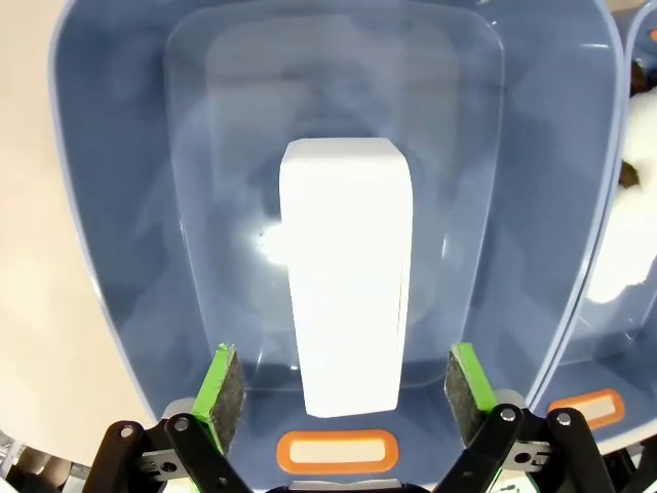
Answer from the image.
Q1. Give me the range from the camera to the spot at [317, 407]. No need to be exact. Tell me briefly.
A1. Measured from the camera, the spot at [317, 407] is 7 in away.

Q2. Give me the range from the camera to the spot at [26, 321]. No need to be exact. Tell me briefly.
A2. Measured from the camera, the spot at [26, 321] is 11 in away.

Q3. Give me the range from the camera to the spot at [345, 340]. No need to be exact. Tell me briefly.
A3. Measured from the camera, the spot at [345, 340] is 7 in away.

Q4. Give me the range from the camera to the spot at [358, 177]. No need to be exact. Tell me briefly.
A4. Measured from the camera, the spot at [358, 177] is 5 in away.

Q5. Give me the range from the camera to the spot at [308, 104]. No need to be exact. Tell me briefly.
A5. Measured from the camera, the spot at [308, 104] is 7 in away.

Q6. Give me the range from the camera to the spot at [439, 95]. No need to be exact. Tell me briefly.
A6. Measured from the camera, the spot at [439, 95] is 7 in away.

